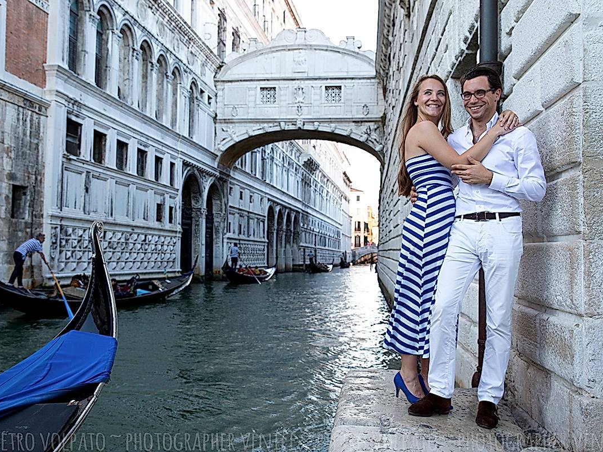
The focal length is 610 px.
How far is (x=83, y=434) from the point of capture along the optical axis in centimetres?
284

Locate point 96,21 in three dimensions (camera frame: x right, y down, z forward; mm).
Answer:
(-3433, -3438, 10192)

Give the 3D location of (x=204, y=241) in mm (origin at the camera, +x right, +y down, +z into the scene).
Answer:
(-2470, 395, 15411)

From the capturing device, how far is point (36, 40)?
8.76 metres

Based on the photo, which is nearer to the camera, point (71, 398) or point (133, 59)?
point (71, 398)

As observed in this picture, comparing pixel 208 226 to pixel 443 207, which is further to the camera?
pixel 208 226

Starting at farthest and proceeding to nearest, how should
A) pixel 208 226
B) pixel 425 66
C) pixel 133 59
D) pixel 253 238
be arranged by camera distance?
pixel 253 238, pixel 208 226, pixel 133 59, pixel 425 66

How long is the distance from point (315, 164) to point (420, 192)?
27.3 meters

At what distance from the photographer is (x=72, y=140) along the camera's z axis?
377 inches

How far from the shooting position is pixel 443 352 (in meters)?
1.78

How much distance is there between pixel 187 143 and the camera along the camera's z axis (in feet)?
46.3

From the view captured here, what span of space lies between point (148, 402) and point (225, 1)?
1459cm

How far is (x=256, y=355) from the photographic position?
4.81 meters

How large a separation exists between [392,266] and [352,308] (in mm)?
1171

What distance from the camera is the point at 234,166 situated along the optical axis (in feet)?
57.0

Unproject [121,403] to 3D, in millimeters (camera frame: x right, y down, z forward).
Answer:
(-1007, 990, 3391)

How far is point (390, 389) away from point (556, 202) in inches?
35.8

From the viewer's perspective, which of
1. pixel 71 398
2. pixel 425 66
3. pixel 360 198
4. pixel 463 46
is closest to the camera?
pixel 71 398

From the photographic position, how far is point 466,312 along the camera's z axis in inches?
118

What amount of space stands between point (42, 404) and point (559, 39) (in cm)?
187

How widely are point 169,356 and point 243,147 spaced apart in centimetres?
1204

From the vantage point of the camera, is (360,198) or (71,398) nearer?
(71,398)

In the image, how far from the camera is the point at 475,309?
8.98 feet
